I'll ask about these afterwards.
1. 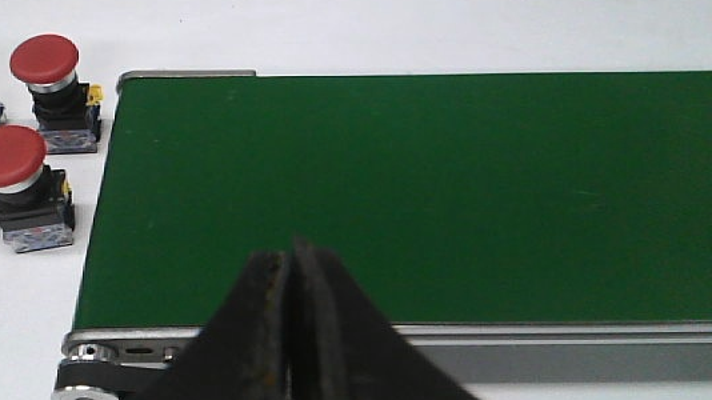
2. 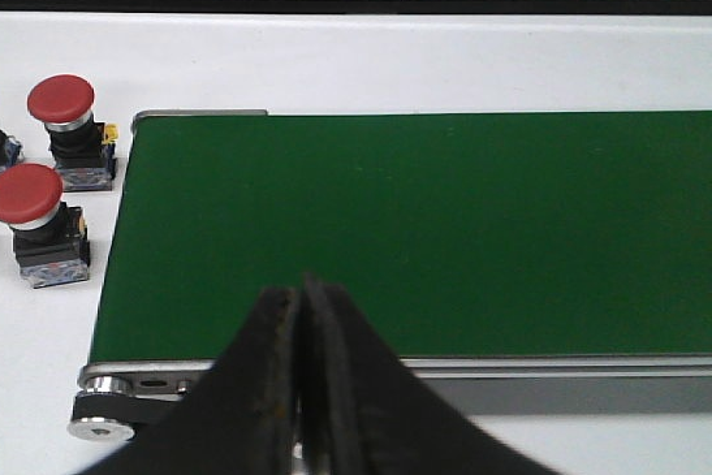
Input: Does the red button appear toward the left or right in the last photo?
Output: left
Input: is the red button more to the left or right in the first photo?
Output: left
